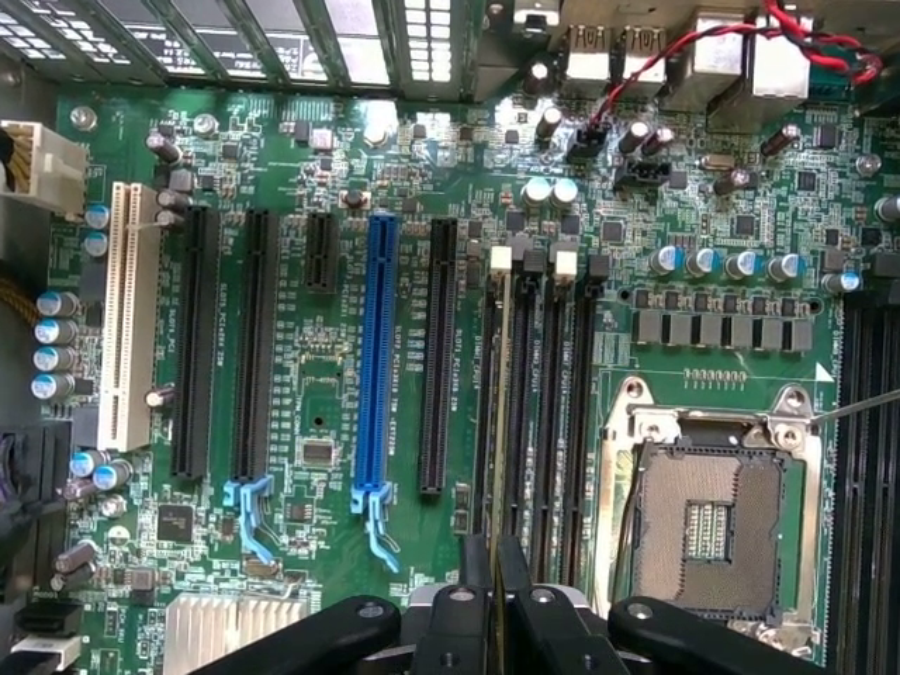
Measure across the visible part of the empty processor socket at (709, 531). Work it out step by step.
Real size ≈ 4.9 cm
Edge pixels: (636, 528), (777, 534)
Apparent size = √((777 − 636)² + (534 − 528)²) = 141 px
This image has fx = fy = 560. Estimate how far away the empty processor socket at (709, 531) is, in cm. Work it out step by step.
Distance from the camera = focal length × real size ÷ apparent size = 560 × 4.9 ÷ 141 = 19.5 cm
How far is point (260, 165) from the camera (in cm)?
19.0
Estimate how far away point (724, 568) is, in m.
0.189
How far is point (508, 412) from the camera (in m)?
0.189
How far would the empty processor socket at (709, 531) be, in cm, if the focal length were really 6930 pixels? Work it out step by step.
Distance from the camera = focal length × real size ÷ apparent size = 6930 × 4.9 ÷ 141 = 240.8 cm
